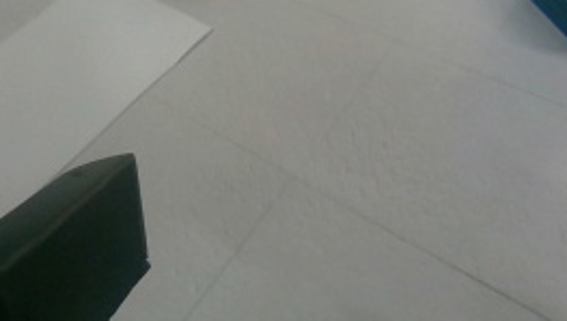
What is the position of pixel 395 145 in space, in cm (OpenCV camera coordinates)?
(5.0, -0.7, 20.5)

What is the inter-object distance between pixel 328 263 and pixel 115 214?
0.117 m

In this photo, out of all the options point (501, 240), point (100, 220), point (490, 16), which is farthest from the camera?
point (490, 16)

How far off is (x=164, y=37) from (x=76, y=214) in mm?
212

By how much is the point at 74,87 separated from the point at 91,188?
205 millimetres

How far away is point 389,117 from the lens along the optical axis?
0.213m

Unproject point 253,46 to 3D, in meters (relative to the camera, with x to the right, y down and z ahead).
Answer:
(-0.016, -0.061, 0.251)

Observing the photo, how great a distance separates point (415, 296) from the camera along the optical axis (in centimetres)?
17.3

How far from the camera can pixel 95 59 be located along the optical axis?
0.881ft

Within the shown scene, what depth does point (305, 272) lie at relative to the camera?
0.185 m

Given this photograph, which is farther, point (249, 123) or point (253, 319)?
point (249, 123)

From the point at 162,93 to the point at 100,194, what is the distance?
0.176m

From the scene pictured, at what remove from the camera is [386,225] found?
0.188 meters

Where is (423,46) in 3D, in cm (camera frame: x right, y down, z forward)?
(7.1, -5.8, 23.0)

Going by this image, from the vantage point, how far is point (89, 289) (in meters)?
0.077

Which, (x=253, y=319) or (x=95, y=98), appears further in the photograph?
(x=95, y=98)

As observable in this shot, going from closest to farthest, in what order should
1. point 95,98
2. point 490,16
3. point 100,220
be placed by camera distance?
point 100,220
point 490,16
point 95,98

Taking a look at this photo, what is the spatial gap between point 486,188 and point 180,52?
17.2 cm

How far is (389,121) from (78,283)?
0.163m

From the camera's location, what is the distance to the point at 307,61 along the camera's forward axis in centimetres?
23.9

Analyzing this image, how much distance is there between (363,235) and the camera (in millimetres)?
188

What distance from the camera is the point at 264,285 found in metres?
0.186
